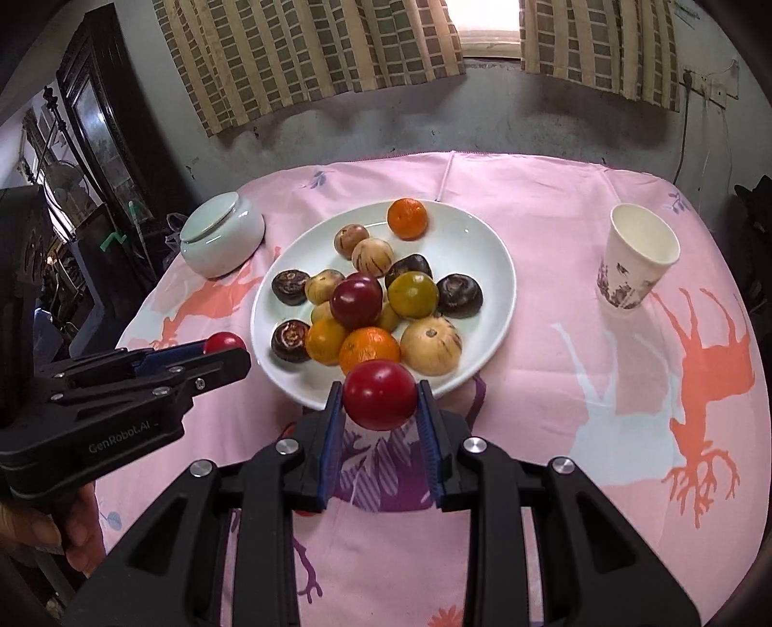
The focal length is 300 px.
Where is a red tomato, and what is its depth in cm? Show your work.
Position in the image: (379, 390)
Endpoints: (342, 395), (417, 395)
Size in the image = 417 - 342 = 75 px
Real size: about 2.8 cm
Distance = focal length * real size / size in the image = 300 * 2.8 / 75 = 11.2 cm
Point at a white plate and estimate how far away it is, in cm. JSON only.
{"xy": [459, 242], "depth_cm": 30.0}
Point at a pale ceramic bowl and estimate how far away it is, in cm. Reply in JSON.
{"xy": [223, 231], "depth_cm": 34.8}
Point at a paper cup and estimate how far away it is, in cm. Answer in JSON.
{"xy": [623, 279], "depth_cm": 18.4}
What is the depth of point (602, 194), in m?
0.29
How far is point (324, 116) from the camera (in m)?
0.80
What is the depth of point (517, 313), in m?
0.25
